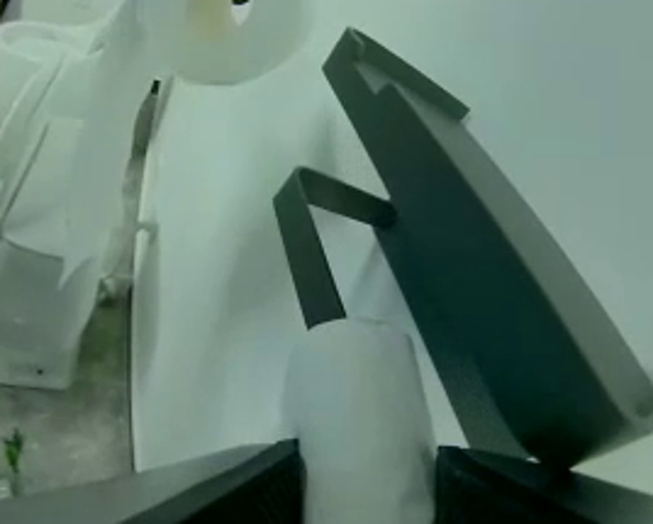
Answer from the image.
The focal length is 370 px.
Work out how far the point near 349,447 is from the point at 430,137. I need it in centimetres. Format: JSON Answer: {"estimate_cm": 9}
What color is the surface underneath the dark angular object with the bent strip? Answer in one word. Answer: White
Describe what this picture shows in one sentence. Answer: A gripper's dark jaws are around a whitish cylindrical handle attached by a bent strip to a dark, angular, trough-like object on a white surface, with pale plastic-like material off to the left.
